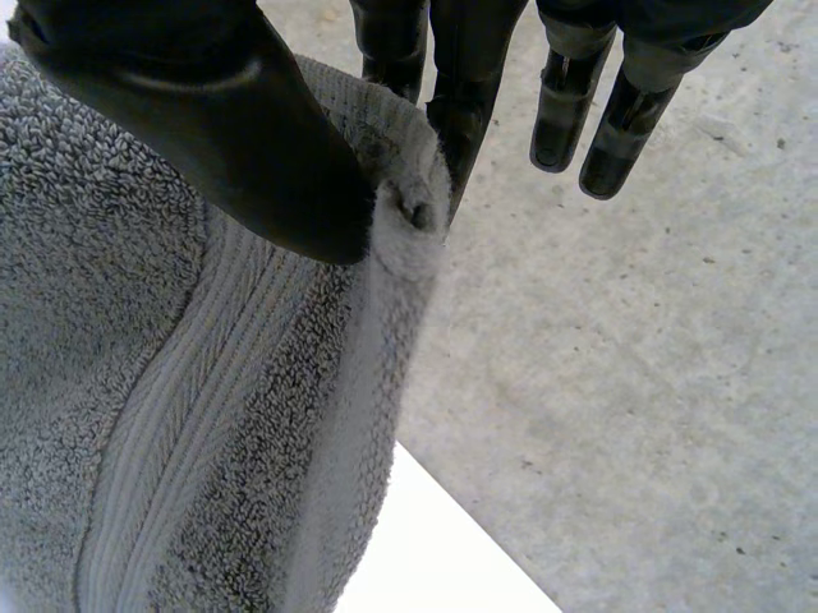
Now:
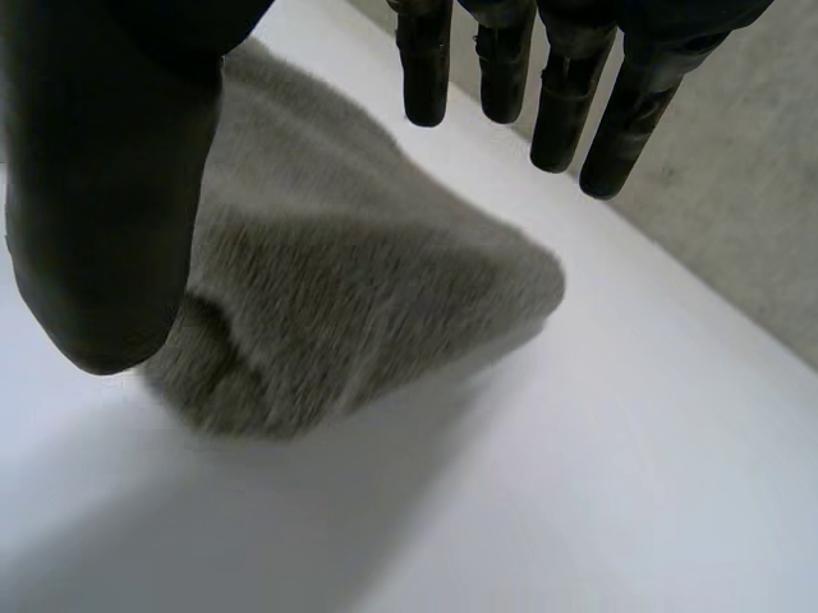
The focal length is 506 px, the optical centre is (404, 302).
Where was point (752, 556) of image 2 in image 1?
out of view
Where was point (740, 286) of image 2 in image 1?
[458, 480]
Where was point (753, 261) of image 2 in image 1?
[467, 458]
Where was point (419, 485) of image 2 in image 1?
out of view
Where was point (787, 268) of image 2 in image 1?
[491, 467]
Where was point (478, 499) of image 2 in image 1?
out of view
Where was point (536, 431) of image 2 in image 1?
out of view
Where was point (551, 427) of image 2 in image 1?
out of view
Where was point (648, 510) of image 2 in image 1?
out of view
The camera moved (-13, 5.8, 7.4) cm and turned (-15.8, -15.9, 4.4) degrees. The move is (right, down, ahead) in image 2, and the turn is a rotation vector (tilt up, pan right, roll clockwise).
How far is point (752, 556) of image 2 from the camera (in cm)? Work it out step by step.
Match in image 1: out of view, so can't triangulate
Depth by eye ≈ 37.8 cm
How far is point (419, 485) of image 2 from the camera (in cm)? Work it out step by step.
Match in image 1: out of view, so can't triangulate
Depth by eye ≈ 32.4 cm
